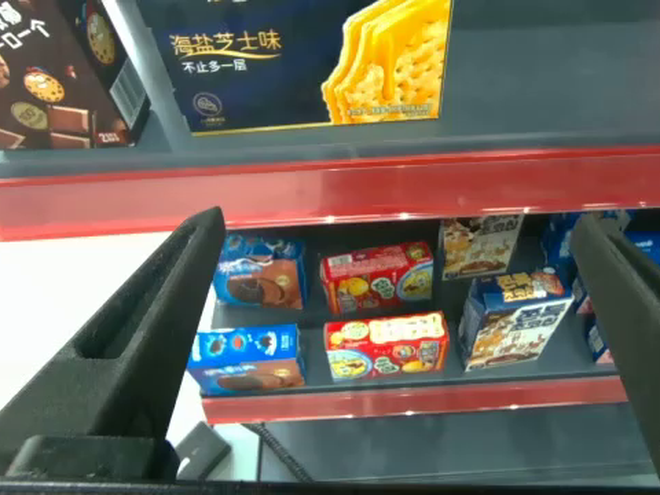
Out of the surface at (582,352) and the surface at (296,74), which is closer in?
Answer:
The surface at (296,74).
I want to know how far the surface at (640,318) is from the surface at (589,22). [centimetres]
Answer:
27.7 cm.
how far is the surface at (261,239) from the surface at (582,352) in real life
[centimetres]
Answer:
40.5 cm.
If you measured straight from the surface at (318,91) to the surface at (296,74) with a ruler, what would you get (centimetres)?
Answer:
1.3 cm.
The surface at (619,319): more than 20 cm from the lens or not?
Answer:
No.
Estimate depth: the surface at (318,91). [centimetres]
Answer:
20.3 cm.
